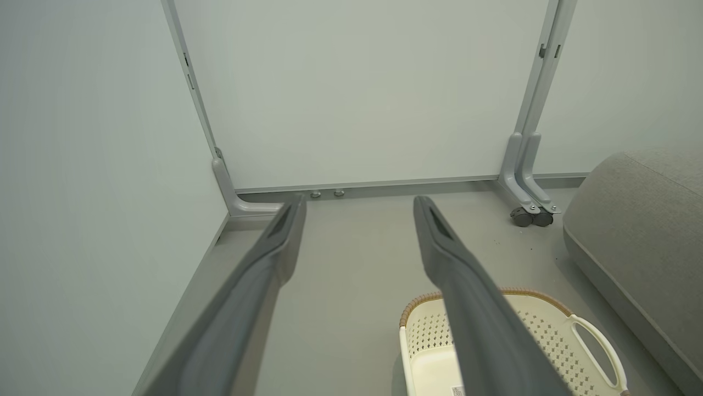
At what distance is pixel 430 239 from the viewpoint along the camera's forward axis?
90mm

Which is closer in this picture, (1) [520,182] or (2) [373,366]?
(2) [373,366]

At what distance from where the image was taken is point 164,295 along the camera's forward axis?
50.5 cm

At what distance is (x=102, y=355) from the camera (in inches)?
14.20

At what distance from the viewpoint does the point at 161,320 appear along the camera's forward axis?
48.9 cm

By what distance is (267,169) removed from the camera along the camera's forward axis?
884 millimetres

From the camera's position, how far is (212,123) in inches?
30.96

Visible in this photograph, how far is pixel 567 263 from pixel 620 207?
26.4cm

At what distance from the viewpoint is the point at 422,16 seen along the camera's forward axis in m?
0.68

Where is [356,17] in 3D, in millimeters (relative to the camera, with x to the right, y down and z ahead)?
(11, -431, 671)

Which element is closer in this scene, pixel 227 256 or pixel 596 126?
pixel 227 256

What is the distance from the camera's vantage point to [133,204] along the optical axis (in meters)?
0.44

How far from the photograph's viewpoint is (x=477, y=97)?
80.3 centimetres

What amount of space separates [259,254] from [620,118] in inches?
48.46

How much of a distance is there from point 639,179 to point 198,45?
102.2 cm

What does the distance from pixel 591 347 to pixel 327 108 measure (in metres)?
0.84

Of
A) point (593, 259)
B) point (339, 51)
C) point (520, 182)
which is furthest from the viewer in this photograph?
point (520, 182)

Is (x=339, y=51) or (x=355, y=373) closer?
(x=355, y=373)

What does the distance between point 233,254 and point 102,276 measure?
0.41 meters

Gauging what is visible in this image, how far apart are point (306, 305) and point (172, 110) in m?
0.52

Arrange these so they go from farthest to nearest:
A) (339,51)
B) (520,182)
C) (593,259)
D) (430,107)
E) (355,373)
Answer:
1. (520,182)
2. (430,107)
3. (339,51)
4. (593,259)
5. (355,373)

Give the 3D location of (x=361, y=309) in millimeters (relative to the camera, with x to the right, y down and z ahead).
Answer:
(23, 282, 626)

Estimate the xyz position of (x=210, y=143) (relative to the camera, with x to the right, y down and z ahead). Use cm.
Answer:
(-37.9, -12.0, 71.8)
